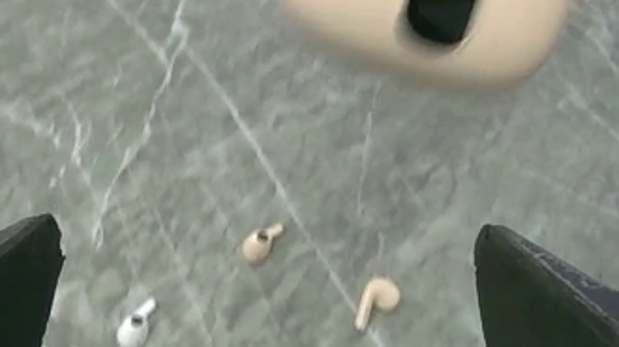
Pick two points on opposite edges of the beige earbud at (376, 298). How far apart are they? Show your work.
Physical span ~ 2.8 cm
Edge pixels: (354, 321), (393, 282)
Span in the image = sqrt((393 - 354)**2 + (321 - 282)**2) = 55 px
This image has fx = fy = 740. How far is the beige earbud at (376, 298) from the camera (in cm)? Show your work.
Depth = focal length * physical span / span in the image = 740 * 2.8 / 55 = 37.7 cm
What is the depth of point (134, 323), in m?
0.361
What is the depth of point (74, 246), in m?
0.409
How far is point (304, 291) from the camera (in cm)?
39.3
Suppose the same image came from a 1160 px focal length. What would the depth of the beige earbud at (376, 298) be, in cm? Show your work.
Depth = focal length * physical span / span in the image = 1160 * 2.8 / 55 = 59.1 cm
